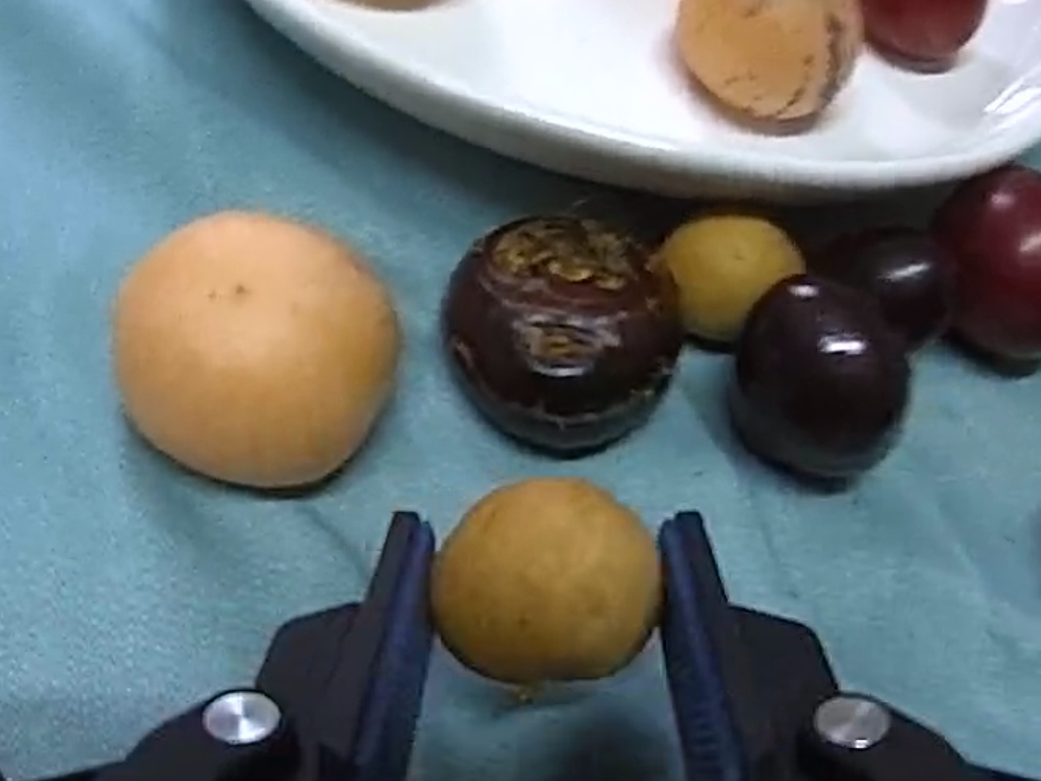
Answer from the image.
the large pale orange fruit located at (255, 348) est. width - 4.4 cm
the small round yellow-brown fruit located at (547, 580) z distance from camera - 10.7 cm
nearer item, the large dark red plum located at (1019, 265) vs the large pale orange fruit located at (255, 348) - The large pale orange fruit
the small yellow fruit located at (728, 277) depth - 16.8 cm
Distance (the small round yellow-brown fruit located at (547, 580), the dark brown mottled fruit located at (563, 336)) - 5.1 cm
